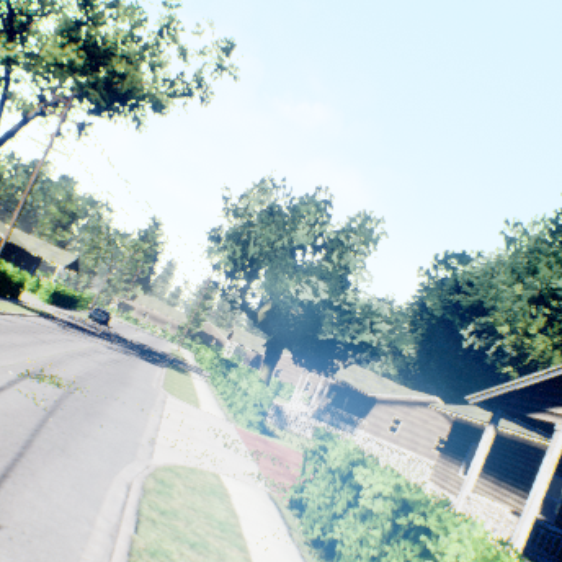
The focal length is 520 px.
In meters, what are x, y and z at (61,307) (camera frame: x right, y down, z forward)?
(-22.68, 3.19, 54.75)

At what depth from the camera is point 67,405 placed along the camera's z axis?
13313mm

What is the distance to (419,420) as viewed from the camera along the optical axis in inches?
1879

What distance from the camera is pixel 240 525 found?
9249 millimetres

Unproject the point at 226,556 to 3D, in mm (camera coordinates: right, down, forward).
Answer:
(-828, 4220, 7506)

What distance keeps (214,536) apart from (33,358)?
41.8ft

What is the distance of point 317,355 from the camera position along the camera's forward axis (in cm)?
3189

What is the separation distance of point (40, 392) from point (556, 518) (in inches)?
648

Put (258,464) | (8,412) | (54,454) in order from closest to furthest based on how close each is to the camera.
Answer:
(54,454), (8,412), (258,464)

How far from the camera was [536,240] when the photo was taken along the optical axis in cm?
5927

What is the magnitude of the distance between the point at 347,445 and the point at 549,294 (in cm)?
5337

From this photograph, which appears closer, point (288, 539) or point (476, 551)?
point (476, 551)

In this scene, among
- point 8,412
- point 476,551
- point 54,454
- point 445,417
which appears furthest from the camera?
point 445,417

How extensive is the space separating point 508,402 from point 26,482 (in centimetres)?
1171

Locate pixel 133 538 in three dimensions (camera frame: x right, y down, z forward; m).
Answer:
(-2.03, 3.56, 6.83)

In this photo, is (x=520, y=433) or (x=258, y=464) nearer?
(x=258, y=464)

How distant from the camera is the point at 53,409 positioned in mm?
12379

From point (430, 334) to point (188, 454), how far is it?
60.4 meters

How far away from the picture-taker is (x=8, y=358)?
646 inches

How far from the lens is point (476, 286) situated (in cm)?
5513

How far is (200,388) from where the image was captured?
32436 mm

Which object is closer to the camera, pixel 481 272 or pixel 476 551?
pixel 476 551

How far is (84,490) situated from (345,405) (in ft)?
157
